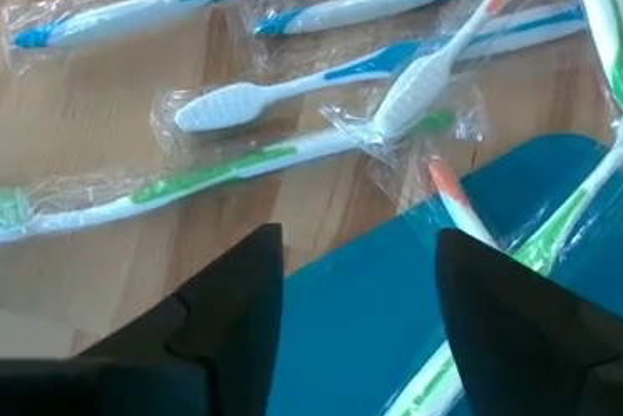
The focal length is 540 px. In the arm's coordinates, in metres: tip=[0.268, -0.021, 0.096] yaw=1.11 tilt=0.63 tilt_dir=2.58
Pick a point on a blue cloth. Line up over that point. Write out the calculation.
Blue cloth: at (362, 322)
Going straight down, the gripper lands at: (322, 285)
Error right in the picture ≈ 0.015 m
Error up in the picture ≈ -0.013 m
Picture right, in the arm's axes = (cos(yaw), sin(yaw)) = (cos(1.11), sin(1.11)) = (0.445, 0.896)
Picture up, in the arm's axes = (-sin(yaw), cos(yaw)) = (-0.896, 0.445)
Move = error right × picture right + error up × picture up = 0.015 × (0.445, 0.896) + (-0.013) × (-0.896, 0.445) = (0.018, 0.008) m
New position = tip + move = (0.268, -0.021) + (0.018, 0.008) = (0.286, -0.013) m
Length of the move = √(0.018² + 0.008²) = 0.01970 m
Lined up before moving (within 0.02 m)? 0.01970 < 0.02, so yes
